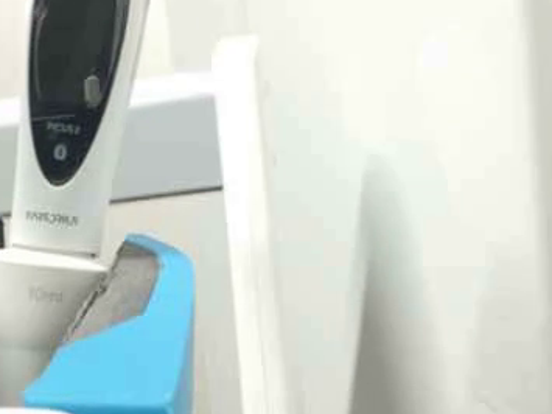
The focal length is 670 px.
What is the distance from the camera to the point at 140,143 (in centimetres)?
28.3

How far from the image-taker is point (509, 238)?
251 millimetres

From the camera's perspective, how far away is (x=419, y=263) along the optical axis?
0.985 feet

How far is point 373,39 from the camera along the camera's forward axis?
304mm

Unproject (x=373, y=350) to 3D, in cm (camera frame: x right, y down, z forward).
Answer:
(4.9, 7.3, 34.7)

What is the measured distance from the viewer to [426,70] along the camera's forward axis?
0.276 metres

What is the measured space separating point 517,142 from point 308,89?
5.65 inches

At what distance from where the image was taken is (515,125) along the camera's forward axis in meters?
0.241

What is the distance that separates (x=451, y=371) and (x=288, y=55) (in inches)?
7.42

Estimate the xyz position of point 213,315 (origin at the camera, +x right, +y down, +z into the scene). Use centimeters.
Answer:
(-5.0, 8.6, 54.1)

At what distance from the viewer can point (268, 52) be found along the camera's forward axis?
1.303ft

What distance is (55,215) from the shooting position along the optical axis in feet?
0.416

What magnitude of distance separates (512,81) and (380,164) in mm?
86

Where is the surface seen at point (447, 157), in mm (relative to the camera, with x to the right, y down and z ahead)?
(68, -20, 274)

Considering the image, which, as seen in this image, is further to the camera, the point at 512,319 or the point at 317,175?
the point at 317,175

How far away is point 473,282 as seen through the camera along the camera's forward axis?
27.2 centimetres

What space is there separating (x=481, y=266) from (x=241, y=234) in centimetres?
9.4

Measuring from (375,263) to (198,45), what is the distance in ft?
0.812

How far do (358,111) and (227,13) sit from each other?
161mm
